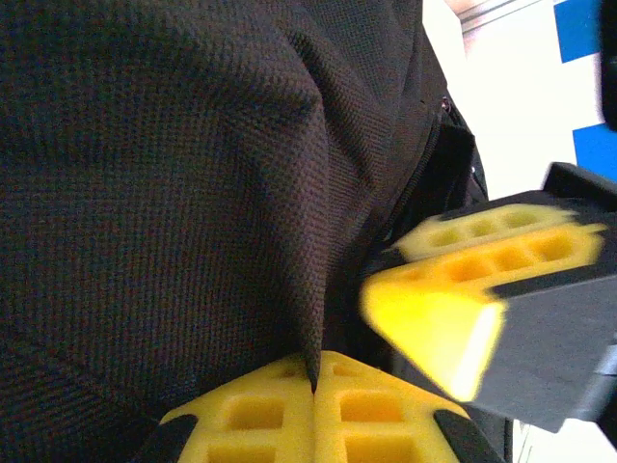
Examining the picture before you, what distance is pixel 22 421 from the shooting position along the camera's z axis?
5.5 centimetres

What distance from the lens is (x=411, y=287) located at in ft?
0.34

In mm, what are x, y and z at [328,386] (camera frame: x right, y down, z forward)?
(4, 30, 73)

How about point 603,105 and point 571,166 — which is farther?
point 603,105

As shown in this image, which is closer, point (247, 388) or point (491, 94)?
point (247, 388)

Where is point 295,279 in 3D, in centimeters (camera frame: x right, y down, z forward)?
(-0.3, 1.0, 7.8)

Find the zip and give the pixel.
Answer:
(421, 169)

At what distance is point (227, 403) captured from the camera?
2.68 inches

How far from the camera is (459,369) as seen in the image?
0.328ft

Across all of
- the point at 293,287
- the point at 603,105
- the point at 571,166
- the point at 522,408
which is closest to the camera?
the point at 293,287

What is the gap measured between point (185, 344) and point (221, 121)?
0.04m

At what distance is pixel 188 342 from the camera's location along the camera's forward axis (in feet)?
0.24

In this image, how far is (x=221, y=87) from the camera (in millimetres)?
63

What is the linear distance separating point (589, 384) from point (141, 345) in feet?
0.36

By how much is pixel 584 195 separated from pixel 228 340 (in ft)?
0.42

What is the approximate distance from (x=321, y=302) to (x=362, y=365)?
0.053 feet

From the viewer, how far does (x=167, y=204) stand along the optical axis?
0.218 feet

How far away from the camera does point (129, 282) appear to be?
0.209 feet
